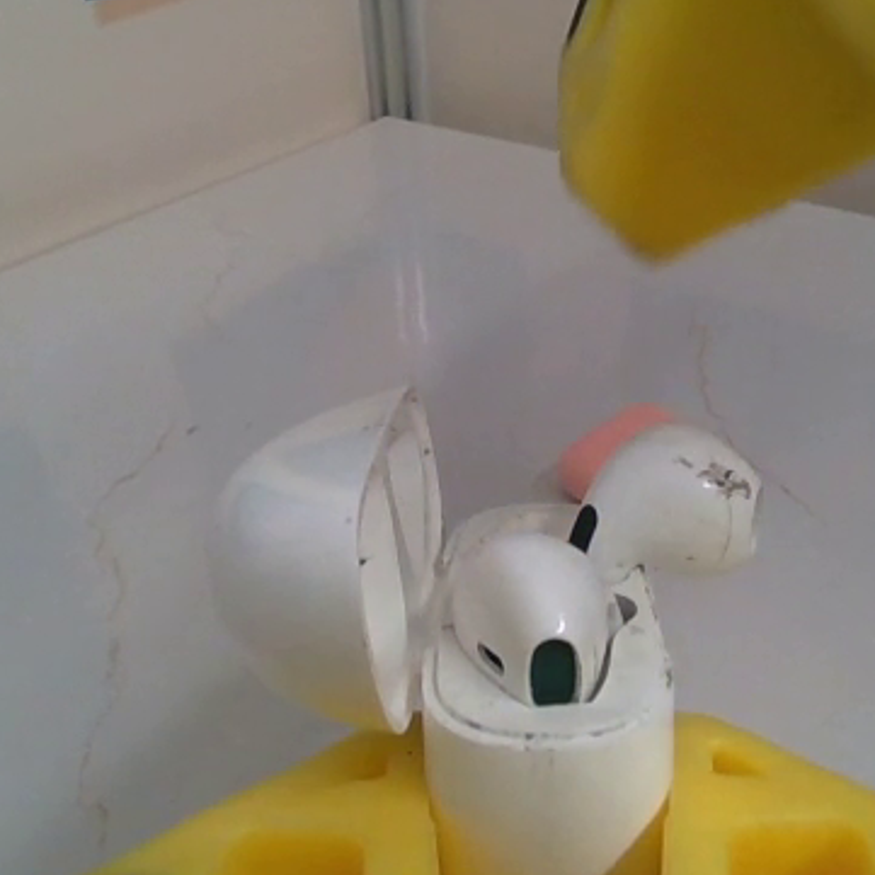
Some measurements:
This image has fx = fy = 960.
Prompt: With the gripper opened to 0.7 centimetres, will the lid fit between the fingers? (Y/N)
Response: N

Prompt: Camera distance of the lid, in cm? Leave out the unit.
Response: 6.9

